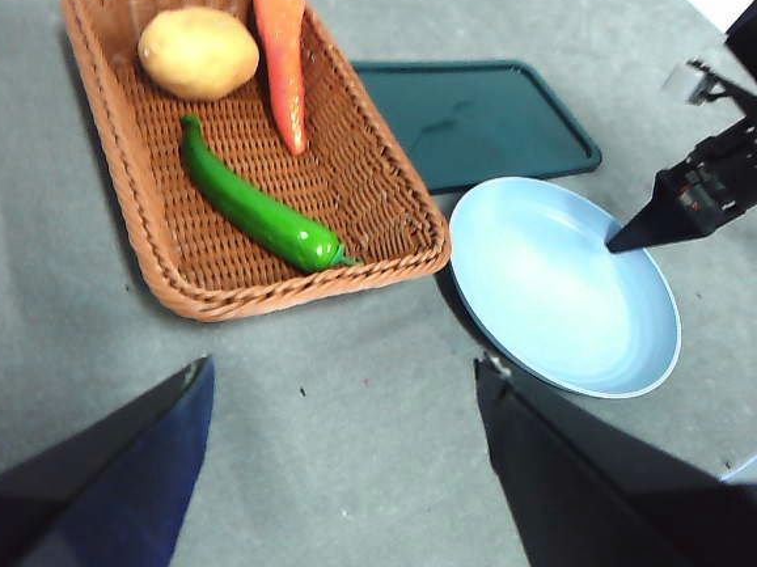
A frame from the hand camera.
Operator: Which way does the basket at (114, 156) have to go in the picture to reach the potato at (199, 53)? Up or down?
Robot: up
Operator: How should the gripper move laterally to back off from the potato at (199, 53): to the right or to the left?
Robot: right
Operator: Gripper to the right of the basket at (114, 156)? True or false?
Robot: true
Operator: Does forward motion of 100mm put the gripper's fingertips on the far side of the point level with the potato at (199, 53)? True or false?
Robot: false
Operator: Would a 510mm advance along the gripper axis move the fingertips beyond the level of the basket at (114, 156)? True or false?
Robot: true
